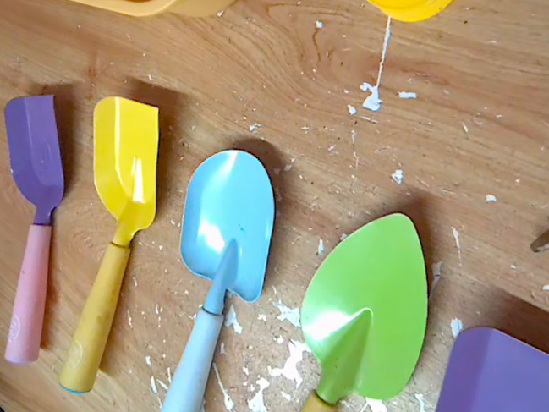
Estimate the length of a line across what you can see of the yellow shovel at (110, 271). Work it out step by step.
Physical size ≈ 19.0 cm
Edges: (96, 375), (133, 102)
Size in the image = √((133 - 96)² + (375 - 102)²) = 275 px
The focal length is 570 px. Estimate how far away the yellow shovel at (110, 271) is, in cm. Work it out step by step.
Depth = focal length × physical size / size in the image = 570 × 19.0 / 275 = 39.4 cm
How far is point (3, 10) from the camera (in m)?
0.54
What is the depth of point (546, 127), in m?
0.28
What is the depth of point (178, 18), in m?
0.42
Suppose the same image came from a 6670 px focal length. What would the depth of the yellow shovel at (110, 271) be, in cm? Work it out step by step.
Depth = focal length × physical size / size in the image = 6670 × 19.0 / 275 = 460.8 cm
